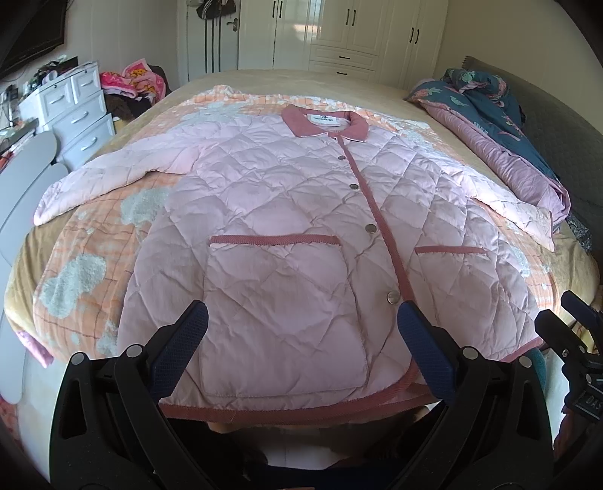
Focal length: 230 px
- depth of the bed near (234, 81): 100.6 centimetres
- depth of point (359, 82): 136.0 centimetres
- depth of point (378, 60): 202.5 centimetres
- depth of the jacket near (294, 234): 26.4 centimetres
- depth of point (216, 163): 35.8 centimetres
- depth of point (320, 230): 27.6 centimetres
